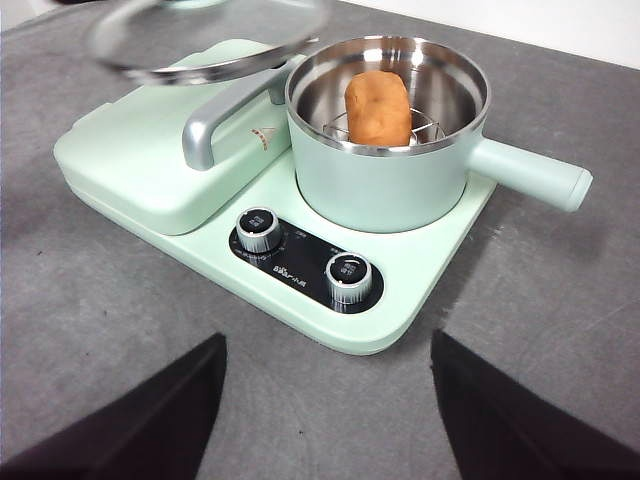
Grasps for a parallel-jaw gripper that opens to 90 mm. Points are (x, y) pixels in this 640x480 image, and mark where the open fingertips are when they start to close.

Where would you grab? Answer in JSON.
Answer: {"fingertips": [[312, 281], [387, 282]]}

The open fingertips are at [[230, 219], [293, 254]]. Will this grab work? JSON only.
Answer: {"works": true}

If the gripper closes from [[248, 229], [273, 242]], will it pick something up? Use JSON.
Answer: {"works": false, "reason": "too_narrow"}

